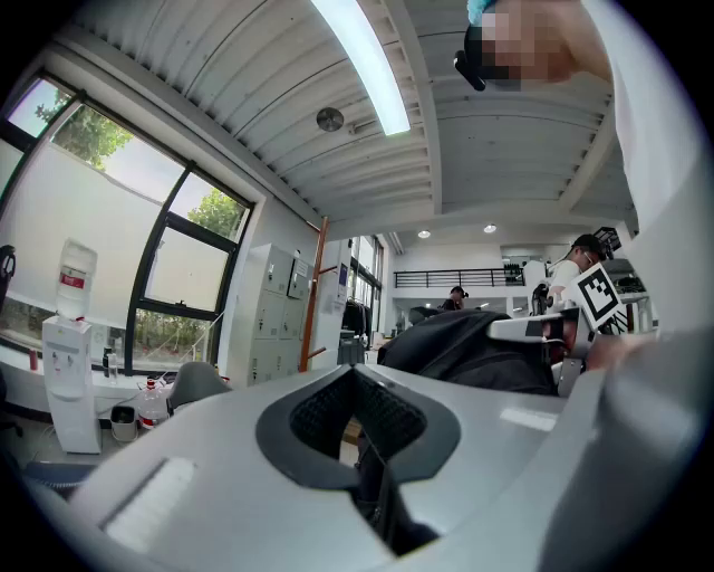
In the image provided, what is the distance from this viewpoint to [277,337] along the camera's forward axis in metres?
1.54

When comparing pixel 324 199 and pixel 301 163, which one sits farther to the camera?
pixel 324 199

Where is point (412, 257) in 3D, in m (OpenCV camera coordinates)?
(2.238, -1.058, 6.472)

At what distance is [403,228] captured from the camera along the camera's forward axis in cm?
248.6

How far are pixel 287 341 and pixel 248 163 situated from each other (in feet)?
6.62

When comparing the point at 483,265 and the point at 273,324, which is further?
the point at 483,265

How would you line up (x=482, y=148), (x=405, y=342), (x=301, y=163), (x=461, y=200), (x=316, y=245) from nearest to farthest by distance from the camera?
1. (x=405, y=342)
2. (x=482, y=148)
3. (x=301, y=163)
4. (x=461, y=200)
5. (x=316, y=245)

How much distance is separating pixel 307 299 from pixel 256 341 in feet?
2.55

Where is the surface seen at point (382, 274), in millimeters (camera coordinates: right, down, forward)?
(947, -355, 6048)

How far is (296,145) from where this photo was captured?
144.7 cm

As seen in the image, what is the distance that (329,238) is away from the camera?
9.687ft

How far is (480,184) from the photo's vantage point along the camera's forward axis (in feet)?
5.43

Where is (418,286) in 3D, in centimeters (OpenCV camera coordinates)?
(233.8, 9.4, 603.5)

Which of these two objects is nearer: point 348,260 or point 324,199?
point 324,199

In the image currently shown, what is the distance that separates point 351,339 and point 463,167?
3110mm

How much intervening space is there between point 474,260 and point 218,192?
7385mm

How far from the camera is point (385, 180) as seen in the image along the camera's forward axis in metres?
1.91

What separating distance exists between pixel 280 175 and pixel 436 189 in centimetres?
194.9

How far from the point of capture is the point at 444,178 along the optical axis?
1711 mm

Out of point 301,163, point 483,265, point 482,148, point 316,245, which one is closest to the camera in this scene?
point 482,148

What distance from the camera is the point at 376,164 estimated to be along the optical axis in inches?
66.54

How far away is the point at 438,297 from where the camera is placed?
566.0 centimetres

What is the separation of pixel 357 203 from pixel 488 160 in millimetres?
1801
